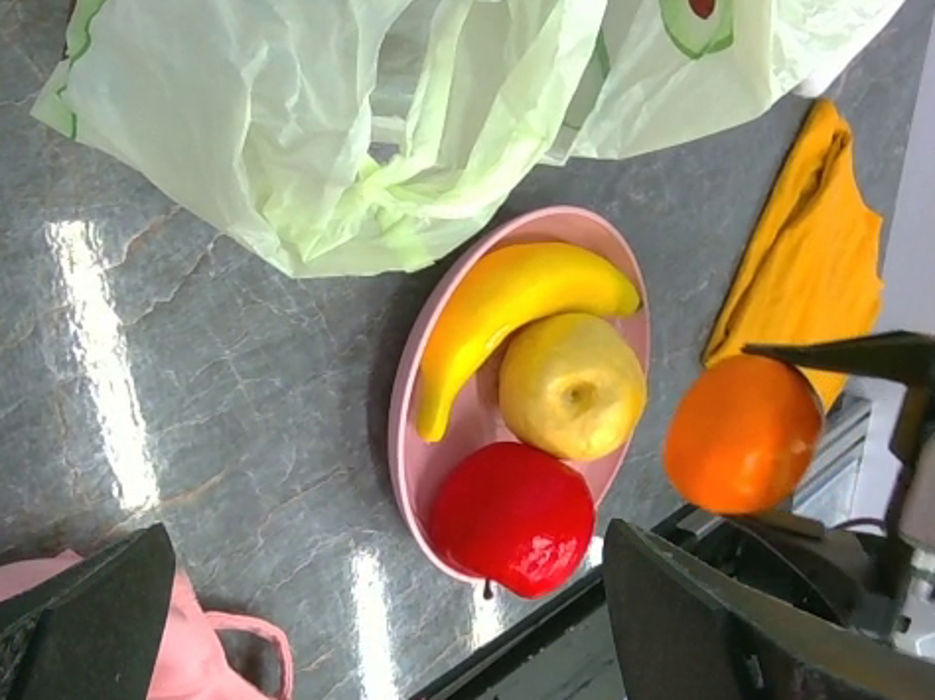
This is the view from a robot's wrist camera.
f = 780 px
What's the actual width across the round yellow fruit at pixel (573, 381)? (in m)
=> About 0.069 m.
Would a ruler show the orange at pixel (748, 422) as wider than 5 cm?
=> Yes.
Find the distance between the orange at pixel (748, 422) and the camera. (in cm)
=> About 36.7 cm.
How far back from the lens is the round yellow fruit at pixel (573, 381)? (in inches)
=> About 14.0 in.
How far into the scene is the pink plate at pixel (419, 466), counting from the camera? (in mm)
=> About 375 mm.
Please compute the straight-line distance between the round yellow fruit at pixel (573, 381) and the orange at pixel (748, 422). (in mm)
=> About 90 mm.
